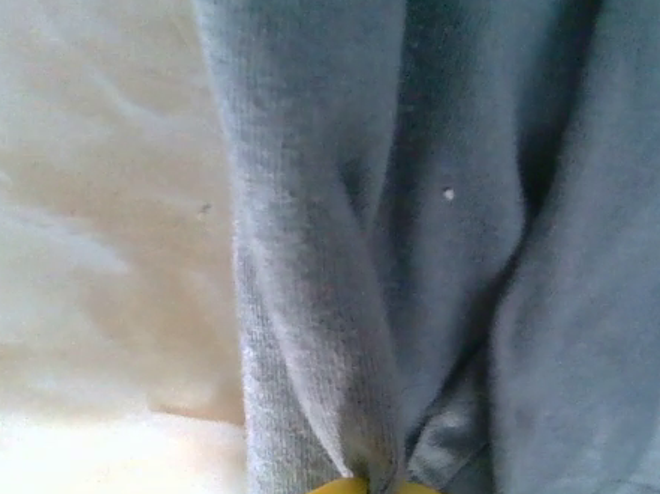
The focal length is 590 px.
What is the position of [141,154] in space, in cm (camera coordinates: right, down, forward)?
(-2.8, -1.4, 9.1)

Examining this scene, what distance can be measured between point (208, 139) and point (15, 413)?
0.055m

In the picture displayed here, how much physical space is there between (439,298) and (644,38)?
0.194 feet

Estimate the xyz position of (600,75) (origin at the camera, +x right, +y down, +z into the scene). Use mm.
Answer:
(48, -30, 104)

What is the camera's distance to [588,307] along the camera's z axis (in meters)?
0.121

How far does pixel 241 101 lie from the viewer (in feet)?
0.290

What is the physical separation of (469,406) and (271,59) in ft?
0.261

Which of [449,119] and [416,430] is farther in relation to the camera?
[416,430]

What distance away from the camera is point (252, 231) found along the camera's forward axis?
96 mm

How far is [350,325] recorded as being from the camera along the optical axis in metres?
0.096

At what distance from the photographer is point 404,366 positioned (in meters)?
0.115

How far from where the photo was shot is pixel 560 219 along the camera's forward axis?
10.9cm

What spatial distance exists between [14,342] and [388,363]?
60 mm

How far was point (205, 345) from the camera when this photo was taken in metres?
0.106

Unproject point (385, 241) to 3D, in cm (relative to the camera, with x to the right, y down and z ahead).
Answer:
(1.0, -0.1, 10.6)

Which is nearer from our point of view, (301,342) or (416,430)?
(301,342)

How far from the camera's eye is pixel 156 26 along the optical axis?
86mm

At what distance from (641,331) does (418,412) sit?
0.057 metres

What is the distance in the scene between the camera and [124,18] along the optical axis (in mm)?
84

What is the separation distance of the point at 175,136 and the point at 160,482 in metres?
0.066

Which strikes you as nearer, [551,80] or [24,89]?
[24,89]
